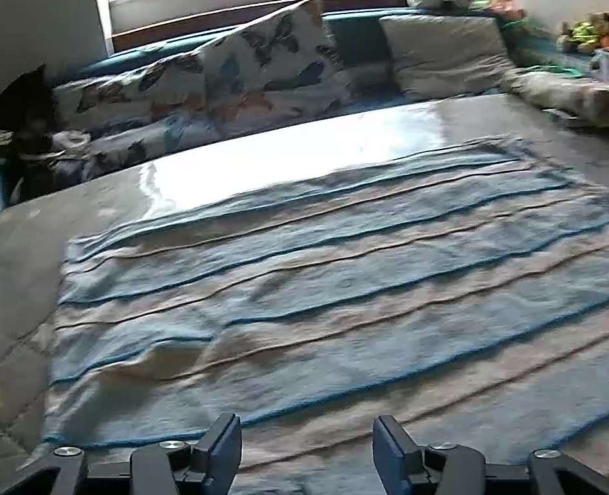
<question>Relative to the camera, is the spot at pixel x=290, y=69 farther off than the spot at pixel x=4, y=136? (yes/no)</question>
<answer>yes</answer>
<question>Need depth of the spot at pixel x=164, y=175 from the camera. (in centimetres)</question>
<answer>About 48.4 cm from the camera.</answer>
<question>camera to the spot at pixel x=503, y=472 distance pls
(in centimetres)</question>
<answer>8.6 cm or so.</answer>
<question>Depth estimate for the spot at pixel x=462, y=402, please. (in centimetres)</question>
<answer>Depth: 19.2 cm.</answer>
